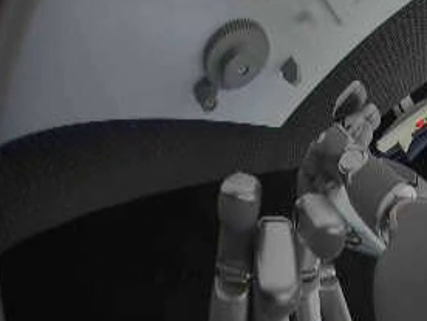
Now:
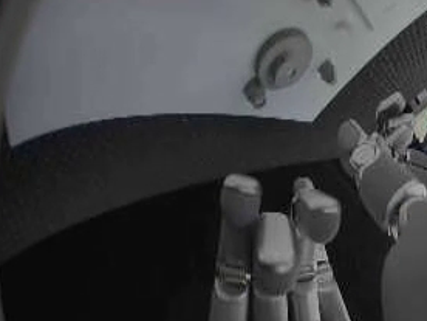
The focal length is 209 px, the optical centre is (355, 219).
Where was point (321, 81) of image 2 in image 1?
[283, 81]
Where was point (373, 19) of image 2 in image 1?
[341, 11]
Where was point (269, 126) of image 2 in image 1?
[227, 131]
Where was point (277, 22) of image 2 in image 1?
[226, 13]
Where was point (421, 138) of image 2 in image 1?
[406, 147]
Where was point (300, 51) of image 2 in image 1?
[254, 47]
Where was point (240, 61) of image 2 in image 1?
[186, 58]
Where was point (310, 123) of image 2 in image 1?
[275, 128]
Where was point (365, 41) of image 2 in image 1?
[334, 37]
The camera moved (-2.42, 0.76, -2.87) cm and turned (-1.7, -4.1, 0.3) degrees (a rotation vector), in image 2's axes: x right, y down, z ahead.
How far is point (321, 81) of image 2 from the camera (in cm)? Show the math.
Match in image 1: (283, 81)
Lens distortion: too large to triangulate
Depth by eye ≈ 26.1 cm
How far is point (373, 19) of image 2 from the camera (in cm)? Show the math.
Match in image 1: (341, 11)
Lens distortion: too large to triangulate
Depth by eye ≈ 20.1 cm
